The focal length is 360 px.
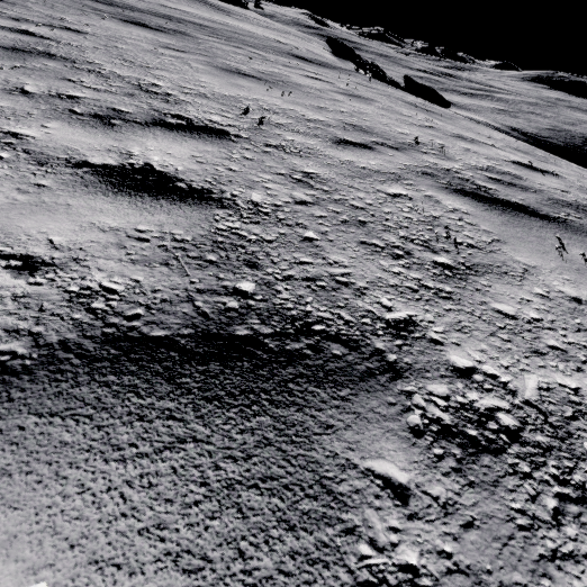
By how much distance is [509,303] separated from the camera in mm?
1432

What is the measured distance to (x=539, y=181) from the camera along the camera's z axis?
11.3 ft

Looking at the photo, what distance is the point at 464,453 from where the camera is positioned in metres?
0.82

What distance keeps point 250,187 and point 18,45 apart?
3.40 metres

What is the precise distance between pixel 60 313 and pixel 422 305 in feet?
3.71

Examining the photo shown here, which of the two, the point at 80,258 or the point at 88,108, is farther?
the point at 88,108

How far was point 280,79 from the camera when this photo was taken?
5.47 meters

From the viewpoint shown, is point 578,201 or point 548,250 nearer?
point 548,250

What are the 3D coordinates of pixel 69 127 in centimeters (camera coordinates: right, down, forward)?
(-123, -91, 212)

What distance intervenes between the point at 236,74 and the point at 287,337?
4988 mm

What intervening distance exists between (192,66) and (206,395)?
506 cm

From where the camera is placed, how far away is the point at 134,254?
1251 millimetres

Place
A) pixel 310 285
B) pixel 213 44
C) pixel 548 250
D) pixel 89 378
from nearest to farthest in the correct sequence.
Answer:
pixel 89 378
pixel 310 285
pixel 548 250
pixel 213 44

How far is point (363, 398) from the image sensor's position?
909 mm

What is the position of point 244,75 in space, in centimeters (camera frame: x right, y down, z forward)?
(-64, -292, 501)

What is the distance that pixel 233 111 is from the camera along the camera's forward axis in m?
3.23

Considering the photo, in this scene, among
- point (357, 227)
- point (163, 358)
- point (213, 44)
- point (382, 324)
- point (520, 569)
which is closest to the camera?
point (520, 569)

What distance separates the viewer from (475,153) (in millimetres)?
3931

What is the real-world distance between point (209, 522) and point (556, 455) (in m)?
0.85

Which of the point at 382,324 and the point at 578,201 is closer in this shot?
the point at 382,324

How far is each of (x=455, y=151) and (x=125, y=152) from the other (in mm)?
3305

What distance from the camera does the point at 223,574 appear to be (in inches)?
22.7

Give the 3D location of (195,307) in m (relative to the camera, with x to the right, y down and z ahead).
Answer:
(-0.29, 0.04, 1.09)
